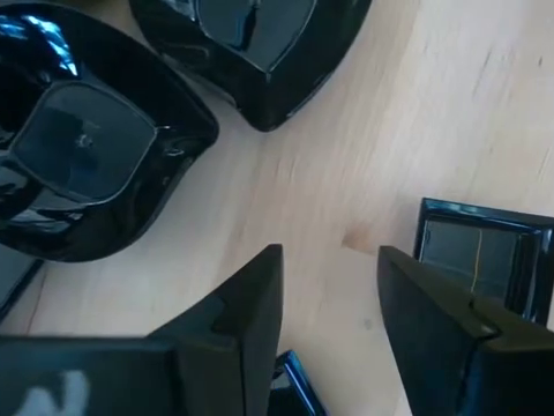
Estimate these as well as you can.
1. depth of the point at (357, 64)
16.1 centimetres
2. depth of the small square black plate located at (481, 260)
16.2 centimetres
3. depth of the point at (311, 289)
16.2 centimetres
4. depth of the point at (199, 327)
6.2 centimetres
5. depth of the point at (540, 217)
16.0 centimetres
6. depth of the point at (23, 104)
13.7 centimetres
